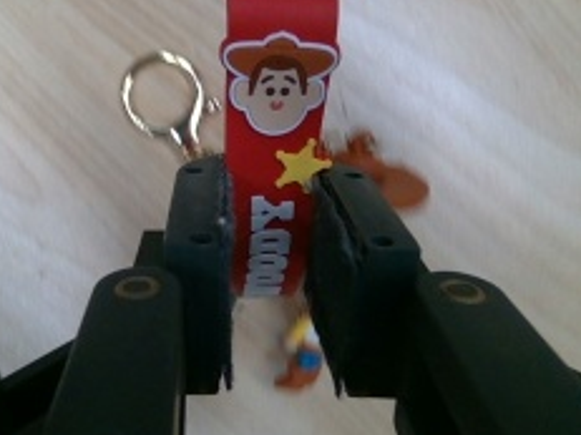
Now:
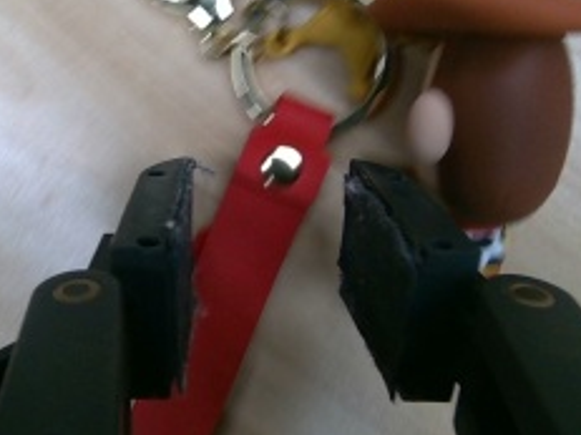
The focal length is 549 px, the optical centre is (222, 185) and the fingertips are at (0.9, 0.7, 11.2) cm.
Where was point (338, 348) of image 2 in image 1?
[254, 406]
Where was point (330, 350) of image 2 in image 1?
[248, 408]
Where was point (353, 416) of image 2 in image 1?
out of view
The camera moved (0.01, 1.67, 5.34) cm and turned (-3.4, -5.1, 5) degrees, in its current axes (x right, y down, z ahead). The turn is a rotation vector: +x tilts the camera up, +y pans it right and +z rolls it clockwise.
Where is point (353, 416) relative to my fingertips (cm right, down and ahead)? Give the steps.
Match in image 1: out of view, so can't triangulate
Estimated depth ≈ 12.2 cm
Right of the camera = (x − centre x) × depth ÷ focal length = (353 − 222) × 12.2 ÷ 549 = 2.9 cm
Down from the camera = (y − centre y) × depth ÷ focal length = (416 − 185) × 12.2 ÷ 549 = 5.1 cm
Offset = (right, down, depth) − fingertips = (2.9, 5.1, 12.2) − (0.9, 0.7, 11.2) = (2.0, 4.4, 1.0) cm
Is that point where the fingertips would close? no
